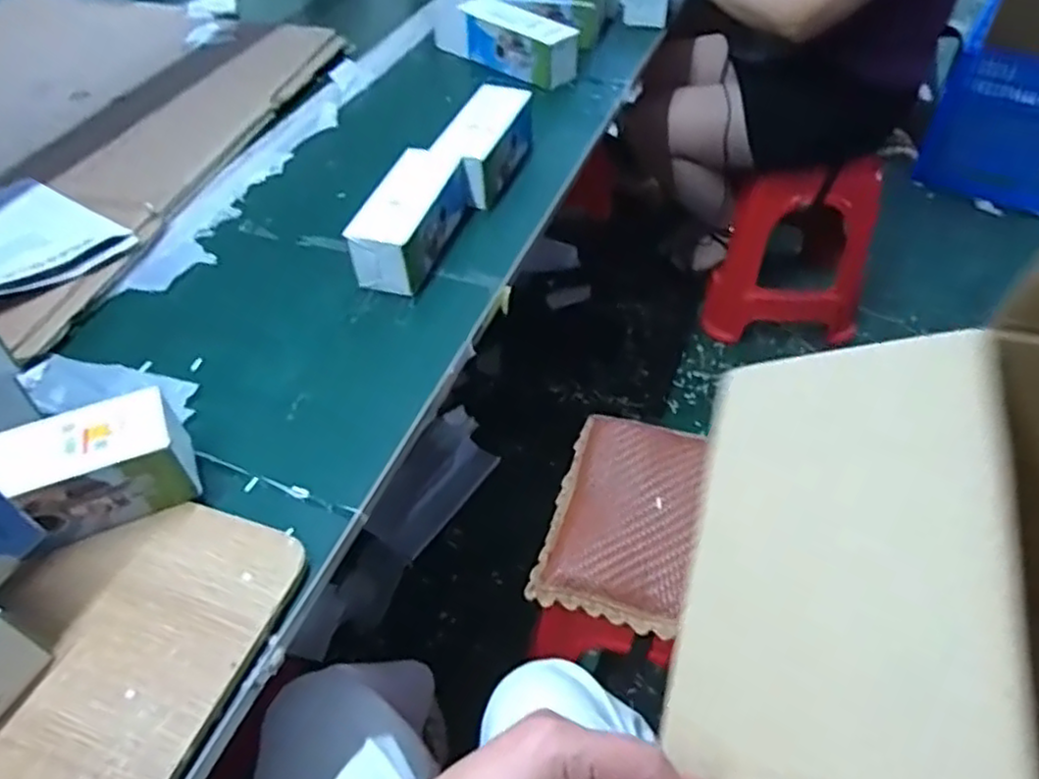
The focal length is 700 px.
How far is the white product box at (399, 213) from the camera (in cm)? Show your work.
Edge pixels: (449, 154), (363, 288)
True span ≈ 18.4 cm
Span in the image = sqrt((449 - 363)^2 + (288 - 154)^2) = 159 px
Depth = focal length * true span / span in the image = 700 * 18.4 / 159 = 81.0 cm
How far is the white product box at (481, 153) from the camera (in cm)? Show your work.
Edge pixels: (528, 90), (476, 208)
True span ≈ 16.9 cm
Span in the image = sqrt((528 - 476)^2 + (208 - 90)^2) = 129 px
Depth = focal length * true span / span in the image = 700 * 16.9 / 129 = 91.7 cm
